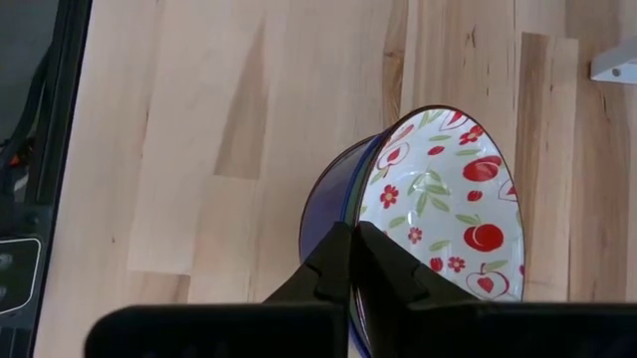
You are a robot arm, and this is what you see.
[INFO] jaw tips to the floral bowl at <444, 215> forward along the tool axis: 3.4 cm
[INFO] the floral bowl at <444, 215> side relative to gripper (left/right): right
